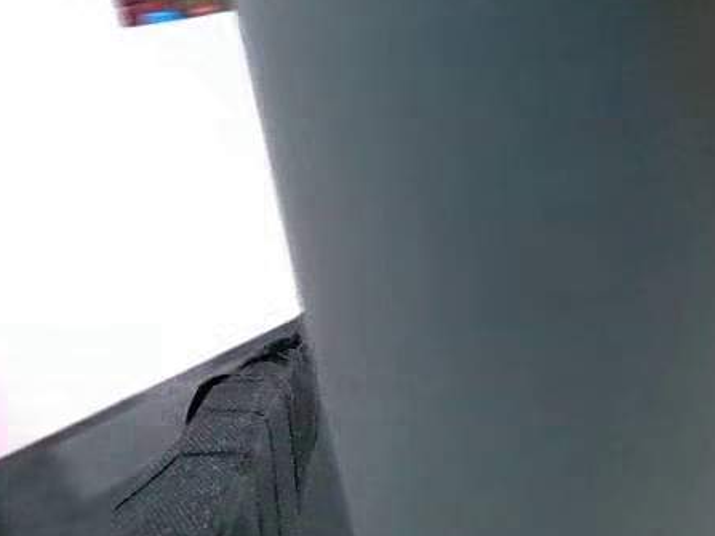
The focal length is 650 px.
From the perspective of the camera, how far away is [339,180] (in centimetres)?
4.5

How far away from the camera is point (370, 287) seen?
0.049 meters

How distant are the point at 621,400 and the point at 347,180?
26mm

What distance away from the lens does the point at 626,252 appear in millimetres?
41

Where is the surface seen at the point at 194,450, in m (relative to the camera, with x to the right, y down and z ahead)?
(-0.018, 0.020, 0.071)

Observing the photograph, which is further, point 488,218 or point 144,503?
point 144,503

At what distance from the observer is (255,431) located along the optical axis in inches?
2.89

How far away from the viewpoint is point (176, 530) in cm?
6.2

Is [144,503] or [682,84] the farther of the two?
[144,503]

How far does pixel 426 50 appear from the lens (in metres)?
0.038

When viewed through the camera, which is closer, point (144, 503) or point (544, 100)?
point (544, 100)

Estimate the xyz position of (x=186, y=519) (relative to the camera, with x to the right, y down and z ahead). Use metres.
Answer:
(-0.017, 0.025, 0.063)

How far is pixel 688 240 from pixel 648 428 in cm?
1.5

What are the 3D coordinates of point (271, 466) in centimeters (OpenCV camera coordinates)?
(-1.0, 2.3, 7.4)

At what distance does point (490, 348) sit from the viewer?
0.152ft

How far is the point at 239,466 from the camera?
2.72 inches

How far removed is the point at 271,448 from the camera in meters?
0.075

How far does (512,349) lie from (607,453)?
12 millimetres
